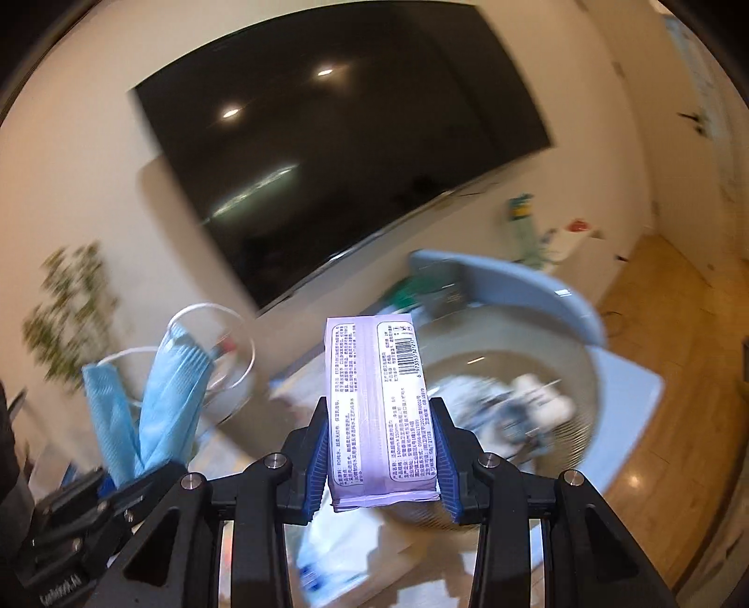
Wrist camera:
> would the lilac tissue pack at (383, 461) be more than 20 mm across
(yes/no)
yes
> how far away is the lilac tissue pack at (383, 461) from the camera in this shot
9.2 cm
